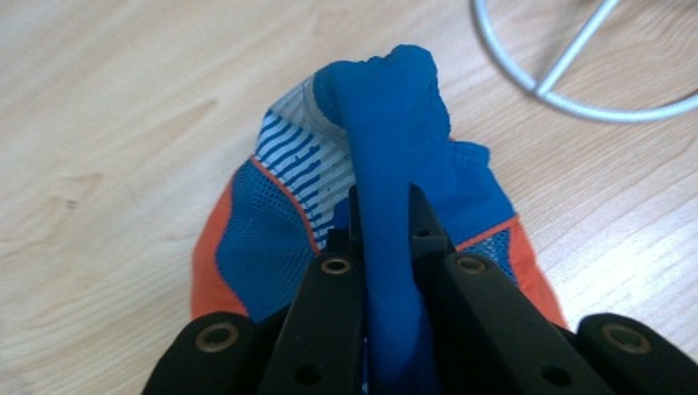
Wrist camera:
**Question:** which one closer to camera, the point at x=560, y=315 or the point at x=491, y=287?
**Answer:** The point at x=491, y=287.

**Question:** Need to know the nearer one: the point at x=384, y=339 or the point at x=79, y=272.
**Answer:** The point at x=384, y=339.

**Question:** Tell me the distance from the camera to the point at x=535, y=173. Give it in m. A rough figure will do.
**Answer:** Approximately 0.17 meters.

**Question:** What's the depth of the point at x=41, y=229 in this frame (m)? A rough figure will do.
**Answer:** Approximately 0.18 meters.

